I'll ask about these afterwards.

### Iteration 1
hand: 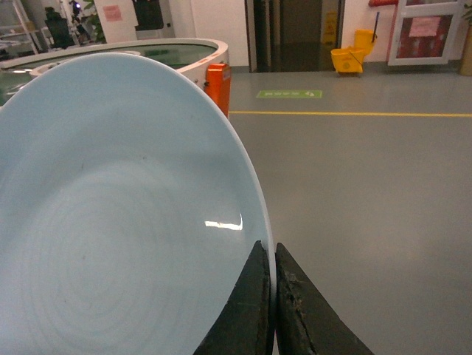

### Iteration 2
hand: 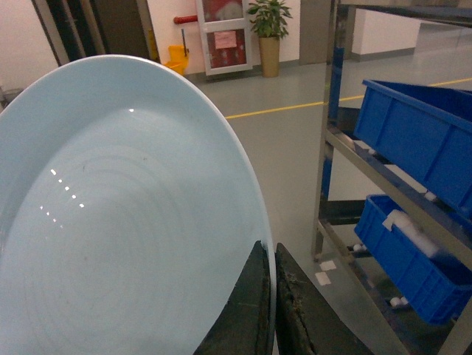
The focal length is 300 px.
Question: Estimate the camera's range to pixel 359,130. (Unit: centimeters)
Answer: 91.8 cm

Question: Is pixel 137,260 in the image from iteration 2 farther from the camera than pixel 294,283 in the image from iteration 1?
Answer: yes

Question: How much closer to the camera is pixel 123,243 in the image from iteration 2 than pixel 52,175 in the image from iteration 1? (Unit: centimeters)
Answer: 2.0 cm

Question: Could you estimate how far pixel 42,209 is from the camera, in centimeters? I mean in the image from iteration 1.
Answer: 14.7 cm

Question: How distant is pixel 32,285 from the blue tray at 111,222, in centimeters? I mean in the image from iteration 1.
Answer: 4.9 cm

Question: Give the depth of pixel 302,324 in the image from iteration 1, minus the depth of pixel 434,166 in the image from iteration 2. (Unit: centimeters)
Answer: -59.0 cm

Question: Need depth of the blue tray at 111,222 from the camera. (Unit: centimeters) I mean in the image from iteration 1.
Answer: 13.3 cm

